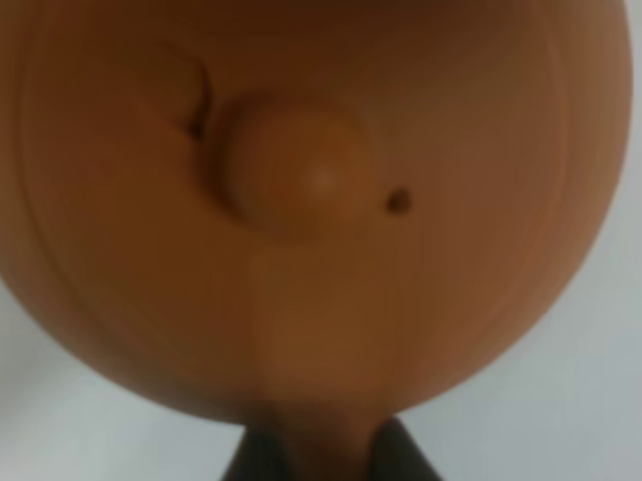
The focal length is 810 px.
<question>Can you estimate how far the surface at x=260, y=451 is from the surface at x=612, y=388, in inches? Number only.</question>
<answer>10.8</answer>
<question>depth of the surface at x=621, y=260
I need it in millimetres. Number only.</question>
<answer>342</answer>
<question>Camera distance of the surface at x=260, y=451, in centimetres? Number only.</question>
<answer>10.3</answer>
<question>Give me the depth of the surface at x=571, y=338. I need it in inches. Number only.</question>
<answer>13.8</answer>
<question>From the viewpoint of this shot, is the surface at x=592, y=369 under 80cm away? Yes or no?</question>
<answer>yes</answer>
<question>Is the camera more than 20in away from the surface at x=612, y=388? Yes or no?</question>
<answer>no</answer>
